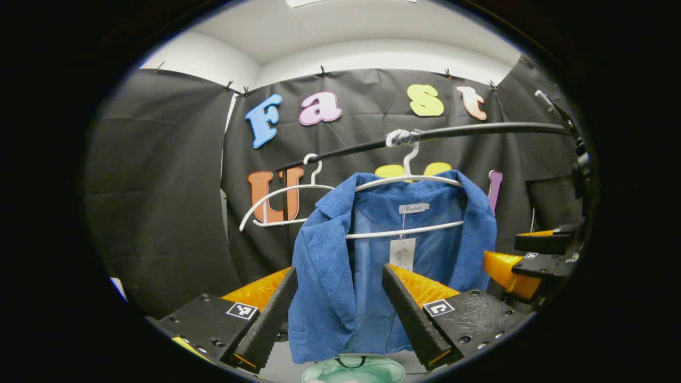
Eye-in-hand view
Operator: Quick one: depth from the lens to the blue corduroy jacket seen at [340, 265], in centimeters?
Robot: 19.4
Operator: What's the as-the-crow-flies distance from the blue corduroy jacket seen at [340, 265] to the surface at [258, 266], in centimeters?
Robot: 78.3
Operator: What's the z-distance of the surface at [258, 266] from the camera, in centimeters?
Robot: 75.4
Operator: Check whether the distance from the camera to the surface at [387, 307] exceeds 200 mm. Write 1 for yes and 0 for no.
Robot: 1
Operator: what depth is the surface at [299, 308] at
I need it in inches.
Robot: 8.8
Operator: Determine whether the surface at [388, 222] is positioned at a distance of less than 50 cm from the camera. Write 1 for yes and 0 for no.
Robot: 1
